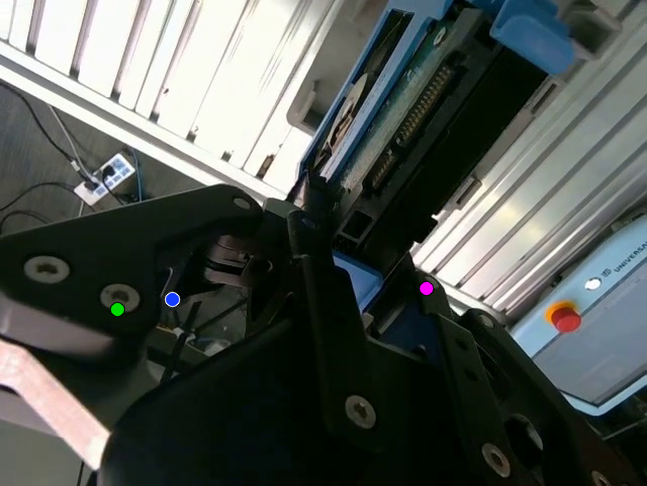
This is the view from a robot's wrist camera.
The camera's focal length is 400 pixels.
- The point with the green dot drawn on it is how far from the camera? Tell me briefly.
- 6.6 centimeters or so.
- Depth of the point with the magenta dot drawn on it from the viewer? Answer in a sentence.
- Its depth is about 12.3 centimeters.
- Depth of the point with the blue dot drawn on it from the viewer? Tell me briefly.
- 9.5 centimeters from the camera.
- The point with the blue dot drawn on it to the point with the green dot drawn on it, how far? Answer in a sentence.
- That's roughly 2.9 centimeters.
